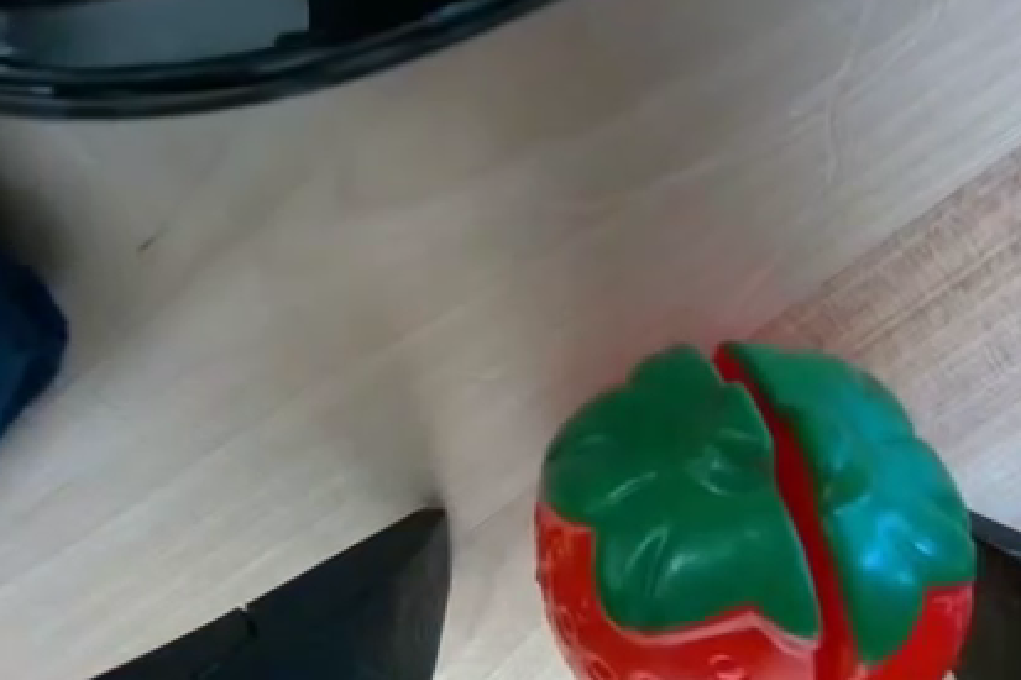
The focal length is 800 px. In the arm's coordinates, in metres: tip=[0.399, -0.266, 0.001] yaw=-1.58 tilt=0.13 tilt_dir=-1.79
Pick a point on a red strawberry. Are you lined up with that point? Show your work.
Red strawberry: pixel (757, 565)
Spot straight below the gripper: (667, 540)
Offset right in the image ≈ 0.003 m
Offset up in the image ≈ 0.015 m (measured parallel to the ground, though from here the point appears below the landing spot)
Image right, in the arm's axes = (cos(yaw), sin(yaw)) = (cos(-1.58), sin(-1.58)) = (-0.009, -1.000)
Image up, in the arm's axes = (-sin(yaw), cos(yaw)) = (1.000, -0.009)
Move = offset right × image right + offset up × image up = 0.003 × (-0.009, -1.000) + 0.015 × (1.000, -0.009) = (0.015, -0.003) m
Goal = tip + move = (0.399, -0.266) + (0.015, -0.003) = (0.414, -0.269) m
Length of the move = √(0.015² + (-0.003)²) = 0.015 m
Lined up (within 0.02 m)? 0.015 < 0.02, so yes
